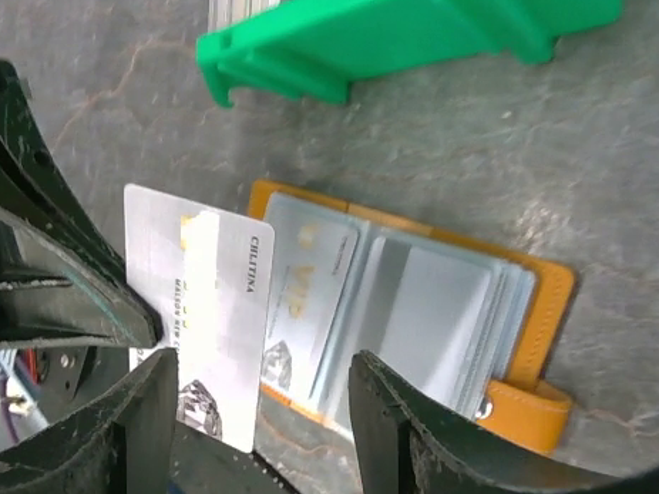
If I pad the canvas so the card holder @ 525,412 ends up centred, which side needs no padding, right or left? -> left
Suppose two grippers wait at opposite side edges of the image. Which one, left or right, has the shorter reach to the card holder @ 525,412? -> right
